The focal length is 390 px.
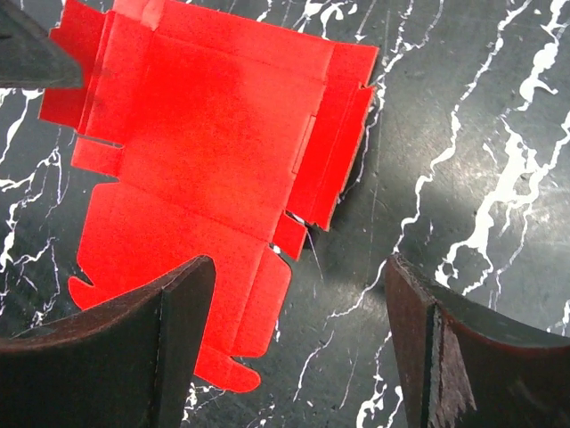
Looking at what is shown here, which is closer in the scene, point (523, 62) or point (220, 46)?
point (523, 62)

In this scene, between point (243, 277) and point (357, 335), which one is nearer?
point (357, 335)

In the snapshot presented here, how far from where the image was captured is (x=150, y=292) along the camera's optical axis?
104 mm

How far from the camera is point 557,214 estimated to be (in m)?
0.18

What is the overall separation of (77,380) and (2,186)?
32.1 cm

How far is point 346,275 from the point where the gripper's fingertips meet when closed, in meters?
0.08

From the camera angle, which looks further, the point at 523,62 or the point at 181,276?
the point at 523,62

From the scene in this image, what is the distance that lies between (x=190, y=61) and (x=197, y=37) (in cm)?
1.5

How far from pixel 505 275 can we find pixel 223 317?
170mm

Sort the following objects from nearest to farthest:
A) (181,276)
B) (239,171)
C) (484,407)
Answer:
(484,407) → (181,276) → (239,171)

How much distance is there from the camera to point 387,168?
0.698ft

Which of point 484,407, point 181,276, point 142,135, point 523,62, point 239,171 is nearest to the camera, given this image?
point 484,407

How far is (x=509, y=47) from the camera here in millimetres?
187

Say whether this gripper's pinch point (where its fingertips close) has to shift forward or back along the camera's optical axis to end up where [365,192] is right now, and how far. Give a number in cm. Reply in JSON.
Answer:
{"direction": "forward", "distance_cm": 6.9}

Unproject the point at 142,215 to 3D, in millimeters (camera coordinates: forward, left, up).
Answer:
(273, 97, -1)

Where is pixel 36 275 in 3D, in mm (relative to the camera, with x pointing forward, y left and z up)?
(313, 192, -48)

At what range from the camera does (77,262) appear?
29.7 centimetres

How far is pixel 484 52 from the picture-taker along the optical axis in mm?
192

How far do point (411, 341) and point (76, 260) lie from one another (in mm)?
270

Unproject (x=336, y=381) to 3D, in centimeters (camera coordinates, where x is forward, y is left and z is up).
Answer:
(23.0, -3.1, -10.1)

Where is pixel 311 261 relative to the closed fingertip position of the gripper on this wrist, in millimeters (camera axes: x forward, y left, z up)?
(83, -11, -9)

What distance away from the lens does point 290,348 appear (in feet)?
0.79

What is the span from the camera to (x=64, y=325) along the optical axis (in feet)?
0.28

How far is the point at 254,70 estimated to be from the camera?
23.9 centimetres

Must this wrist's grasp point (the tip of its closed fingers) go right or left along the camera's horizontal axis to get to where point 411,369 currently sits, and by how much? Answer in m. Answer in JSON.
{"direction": "right", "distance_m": 0.031}

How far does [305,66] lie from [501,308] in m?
0.17

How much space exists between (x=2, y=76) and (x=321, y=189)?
16.7 centimetres
